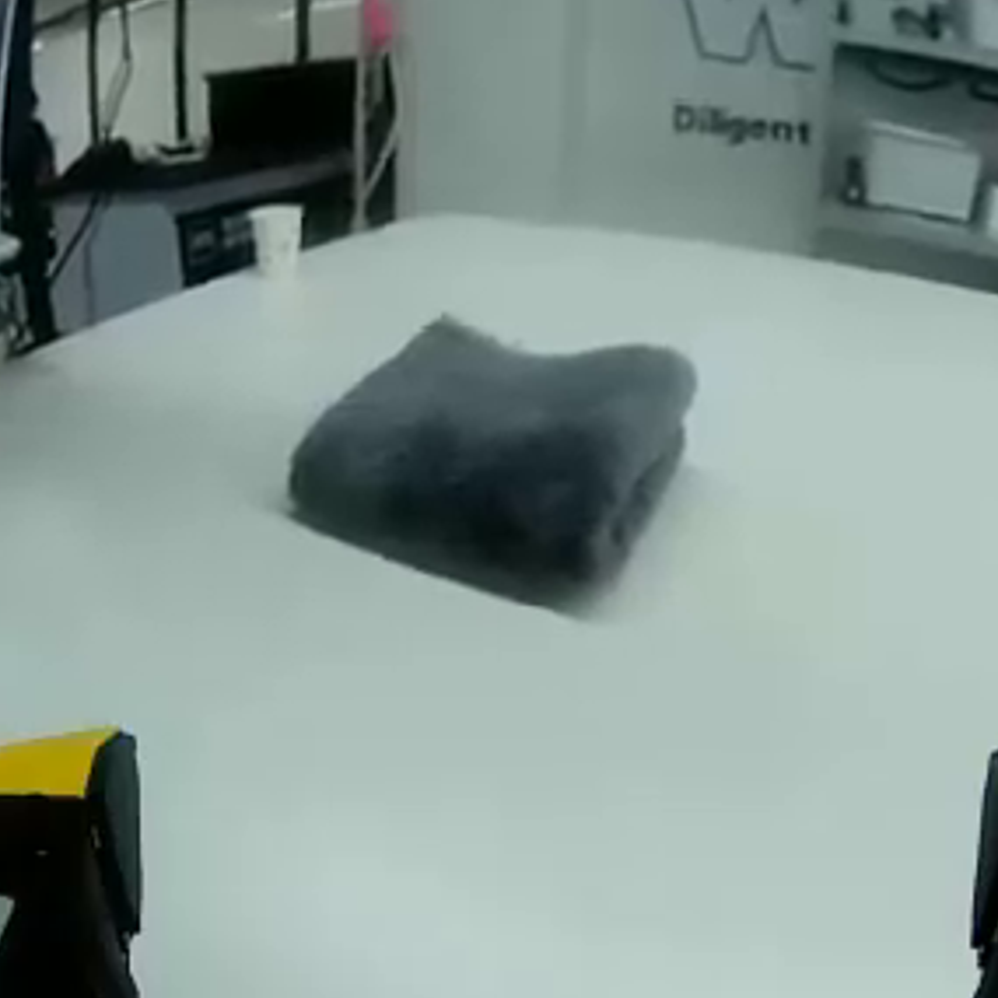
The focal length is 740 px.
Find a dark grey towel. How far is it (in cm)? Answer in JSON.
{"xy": [509, 470], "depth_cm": 35.5}
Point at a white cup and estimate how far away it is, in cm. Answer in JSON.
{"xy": [274, 225], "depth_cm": 88.5}
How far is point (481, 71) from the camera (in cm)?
278.2
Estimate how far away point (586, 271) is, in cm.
97.2
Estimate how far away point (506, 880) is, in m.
0.207
